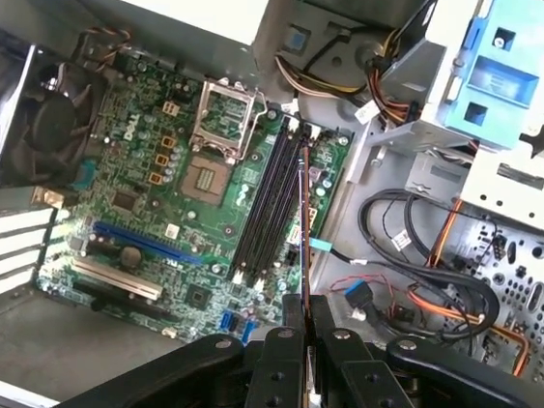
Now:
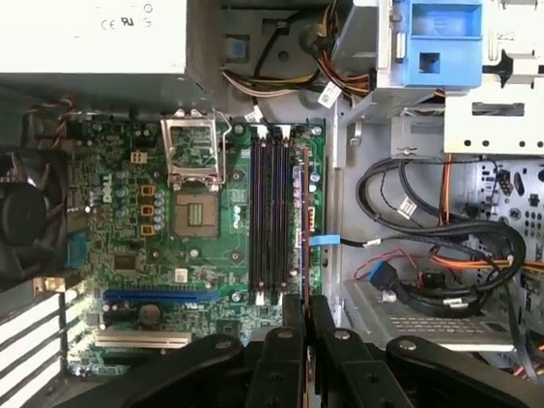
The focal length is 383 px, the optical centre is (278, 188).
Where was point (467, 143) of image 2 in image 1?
[482, 197]
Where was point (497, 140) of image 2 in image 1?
[510, 204]
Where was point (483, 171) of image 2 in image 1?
[482, 231]
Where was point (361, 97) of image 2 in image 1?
[396, 124]
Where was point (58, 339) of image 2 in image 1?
[37, 251]
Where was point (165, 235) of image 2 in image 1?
[170, 189]
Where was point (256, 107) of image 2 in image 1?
[295, 100]
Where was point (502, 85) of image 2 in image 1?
[532, 156]
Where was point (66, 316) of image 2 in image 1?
[52, 232]
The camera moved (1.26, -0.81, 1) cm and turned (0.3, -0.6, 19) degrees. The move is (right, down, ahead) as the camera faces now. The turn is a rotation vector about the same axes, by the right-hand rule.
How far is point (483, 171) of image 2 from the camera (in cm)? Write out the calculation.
Same point in image 1: (482, 231)
Lens distortion: small
Without the rotation = (482, 231) rotated by (-0.3, 0.6, -19) degrees = (490, 163)
Parallax in y = 163 - 171 = -8 px, too small to triangulate
Depth by eye ≈ 35.8 cm
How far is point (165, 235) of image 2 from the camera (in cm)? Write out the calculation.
Same point in image 1: (170, 189)
Lens distortion: small
Without the rotation = (170, 189) rotated by (-0.3, 0.6, -19) degrees = (181, 225)
Parallax in x = 181 - 165 = 16 px
Pixels from centre = 181 - 278 = -97 px
Depth = (focal length × move right - pixels from centre × move ahead) / parallax = (383 × 1.26 - (-97) × 1) / 16 = (482.58 - (-97)) / 16 = 579.58 / 16 = 36.2 cm
